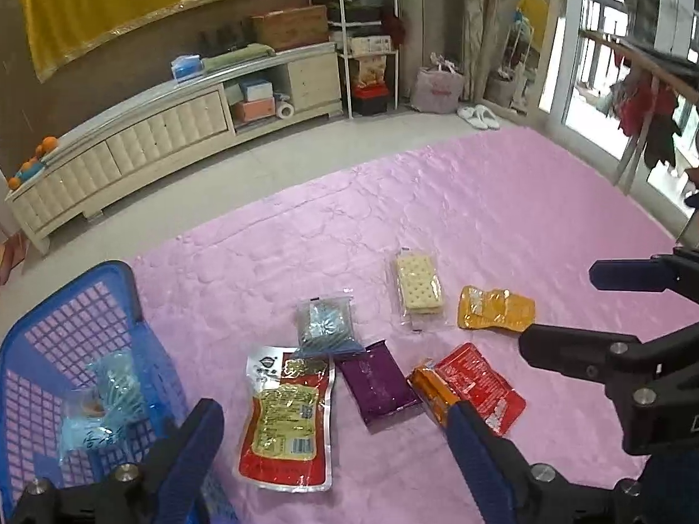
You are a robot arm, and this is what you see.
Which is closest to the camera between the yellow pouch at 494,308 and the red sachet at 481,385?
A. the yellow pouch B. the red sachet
B
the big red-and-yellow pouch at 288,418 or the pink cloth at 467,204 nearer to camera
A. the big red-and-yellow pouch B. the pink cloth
A
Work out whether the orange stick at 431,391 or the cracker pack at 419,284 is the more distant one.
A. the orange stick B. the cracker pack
B
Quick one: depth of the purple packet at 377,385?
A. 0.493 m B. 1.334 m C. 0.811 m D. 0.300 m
D
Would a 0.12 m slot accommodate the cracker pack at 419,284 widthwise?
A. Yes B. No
A
